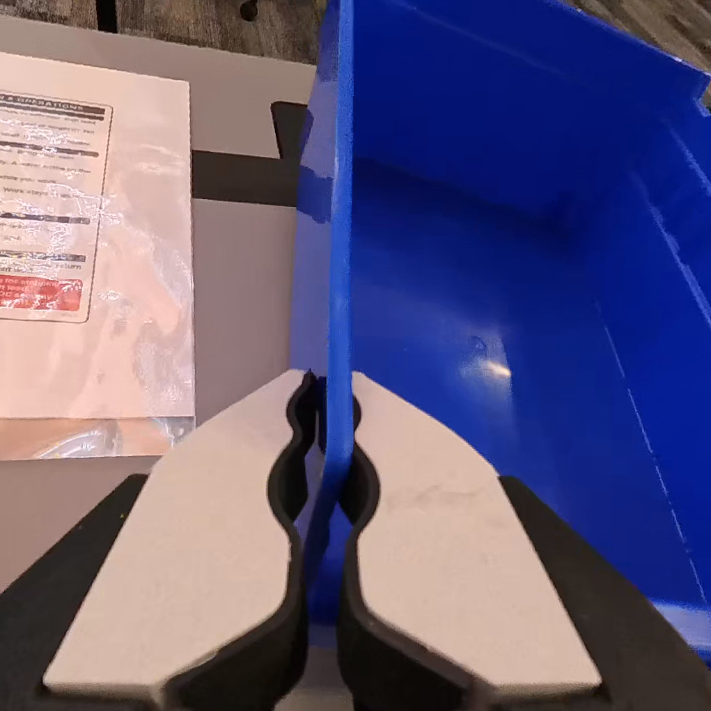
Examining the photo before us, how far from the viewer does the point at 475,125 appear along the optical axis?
340 mm

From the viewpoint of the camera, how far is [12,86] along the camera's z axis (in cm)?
34.8

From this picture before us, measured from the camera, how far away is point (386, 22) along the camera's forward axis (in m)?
0.299

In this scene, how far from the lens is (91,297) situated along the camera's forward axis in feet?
0.841

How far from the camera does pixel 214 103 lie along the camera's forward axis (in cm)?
39.7

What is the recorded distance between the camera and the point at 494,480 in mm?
92

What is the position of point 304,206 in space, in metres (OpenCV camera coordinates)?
(-0.021, -0.056, 0.230)

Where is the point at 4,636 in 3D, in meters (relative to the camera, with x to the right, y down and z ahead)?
(-0.043, 0.034, 0.062)

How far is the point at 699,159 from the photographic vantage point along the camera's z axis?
311 millimetres

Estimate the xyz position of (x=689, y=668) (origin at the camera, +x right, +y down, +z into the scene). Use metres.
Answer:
(0.038, 0.037, 0.063)

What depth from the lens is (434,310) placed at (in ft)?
0.957

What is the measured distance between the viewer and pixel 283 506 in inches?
3.59
